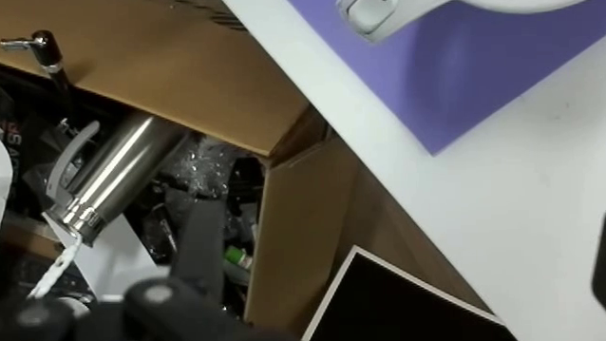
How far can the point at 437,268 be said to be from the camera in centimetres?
142.9

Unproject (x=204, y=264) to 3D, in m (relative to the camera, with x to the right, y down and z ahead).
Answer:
(-0.018, 0.017, 0.128)

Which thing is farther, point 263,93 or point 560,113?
point 263,93

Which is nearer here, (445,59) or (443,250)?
(445,59)

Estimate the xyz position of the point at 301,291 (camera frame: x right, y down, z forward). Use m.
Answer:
(-0.003, 0.203, 1.182)

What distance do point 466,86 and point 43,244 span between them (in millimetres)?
854

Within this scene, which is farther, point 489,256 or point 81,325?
point 489,256

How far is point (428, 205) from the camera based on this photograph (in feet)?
1.848

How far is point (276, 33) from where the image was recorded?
1.776ft

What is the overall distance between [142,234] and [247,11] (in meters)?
0.647

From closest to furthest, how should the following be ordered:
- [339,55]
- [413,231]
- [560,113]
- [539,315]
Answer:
[560,113] < [339,55] < [539,315] < [413,231]

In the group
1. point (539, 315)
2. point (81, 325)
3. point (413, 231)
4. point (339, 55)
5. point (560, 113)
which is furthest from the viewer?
point (413, 231)

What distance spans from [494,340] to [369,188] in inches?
14.54

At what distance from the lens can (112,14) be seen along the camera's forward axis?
1116 mm

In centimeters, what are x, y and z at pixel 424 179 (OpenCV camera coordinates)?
(9.5, 0.7, 55.4)

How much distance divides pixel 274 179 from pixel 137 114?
0.224 m

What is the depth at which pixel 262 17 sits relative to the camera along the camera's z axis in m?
0.539

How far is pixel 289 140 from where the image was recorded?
3.072 feet

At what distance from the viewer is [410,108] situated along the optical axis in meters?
0.531

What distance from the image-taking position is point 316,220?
43.63 inches

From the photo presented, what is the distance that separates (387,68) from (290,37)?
0.079 metres

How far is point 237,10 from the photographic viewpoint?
54.4 centimetres

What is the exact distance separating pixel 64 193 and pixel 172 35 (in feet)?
1.008
